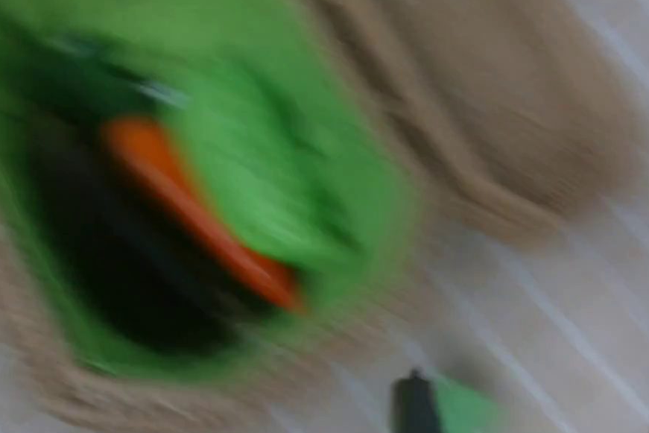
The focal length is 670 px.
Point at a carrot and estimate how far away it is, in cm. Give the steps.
Position in the image: (196, 209)
Opposite edges: (117, 119), (291, 309)
Apparent size = sqrt((291 - 117)**2 + (309 - 119)**2) = 258 px
Real size ~ 13.2 cm
Depth = focal length * real size / apparent size = 670 * 13.2 / 258 = 34.3 cm
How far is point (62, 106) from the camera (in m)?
0.346
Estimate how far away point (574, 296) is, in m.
0.382
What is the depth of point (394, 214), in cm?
26.0
